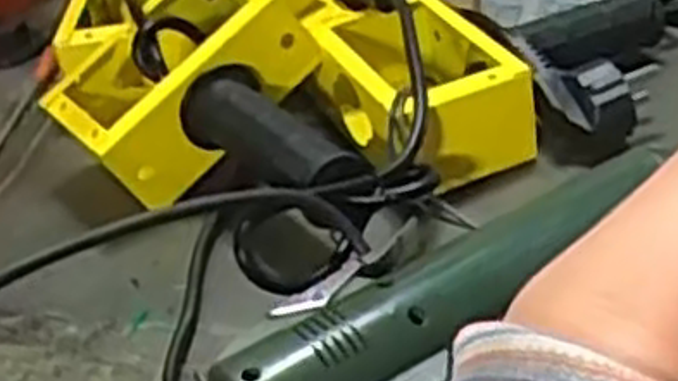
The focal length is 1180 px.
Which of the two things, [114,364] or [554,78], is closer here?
[114,364]

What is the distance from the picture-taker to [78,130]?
49.2 centimetres

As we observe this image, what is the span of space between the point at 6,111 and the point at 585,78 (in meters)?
0.287

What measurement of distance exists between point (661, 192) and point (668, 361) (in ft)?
0.149

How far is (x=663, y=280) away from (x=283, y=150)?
0.252 metres

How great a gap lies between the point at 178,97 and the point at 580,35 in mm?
180

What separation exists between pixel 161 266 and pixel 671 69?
0.252 metres

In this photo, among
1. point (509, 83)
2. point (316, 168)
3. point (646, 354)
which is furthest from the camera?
point (509, 83)

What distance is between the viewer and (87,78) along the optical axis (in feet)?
1.725

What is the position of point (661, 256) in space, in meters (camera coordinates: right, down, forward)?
(0.055, 0.011, 0.198)

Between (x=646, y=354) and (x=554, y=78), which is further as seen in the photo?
(x=554, y=78)

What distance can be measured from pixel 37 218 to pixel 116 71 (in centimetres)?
7.2

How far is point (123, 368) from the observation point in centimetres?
42.4

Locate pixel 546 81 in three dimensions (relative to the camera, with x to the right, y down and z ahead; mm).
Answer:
(85, -44, 476)

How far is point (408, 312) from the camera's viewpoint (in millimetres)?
359

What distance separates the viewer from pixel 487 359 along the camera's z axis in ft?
0.629

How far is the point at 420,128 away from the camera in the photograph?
453 mm

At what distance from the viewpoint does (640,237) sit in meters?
0.205

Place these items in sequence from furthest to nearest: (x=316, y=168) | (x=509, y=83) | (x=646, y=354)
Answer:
(x=509, y=83), (x=316, y=168), (x=646, y=354)

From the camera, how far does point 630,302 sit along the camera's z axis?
7.54 inches

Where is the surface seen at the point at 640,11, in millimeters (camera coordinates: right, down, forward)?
(137, -82, 526)

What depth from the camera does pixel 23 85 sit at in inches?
23.88
